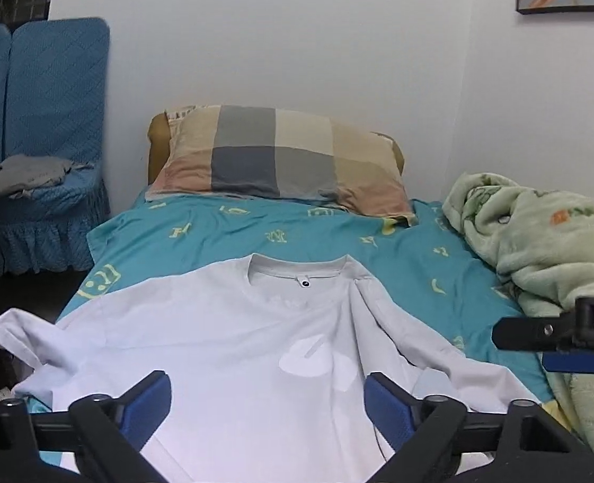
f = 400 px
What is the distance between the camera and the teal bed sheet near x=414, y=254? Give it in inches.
Its depth is about 34.2 in.
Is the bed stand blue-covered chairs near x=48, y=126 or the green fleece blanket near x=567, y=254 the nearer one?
The closer one is the green fleece blanket.
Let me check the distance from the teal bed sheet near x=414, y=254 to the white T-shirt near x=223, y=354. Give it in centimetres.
Looks like 58.0 cm.
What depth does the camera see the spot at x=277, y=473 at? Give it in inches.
I'd say 10.9 in.
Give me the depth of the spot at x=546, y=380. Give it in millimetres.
489 mm or so.
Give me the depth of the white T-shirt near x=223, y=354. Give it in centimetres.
41.1 cm.
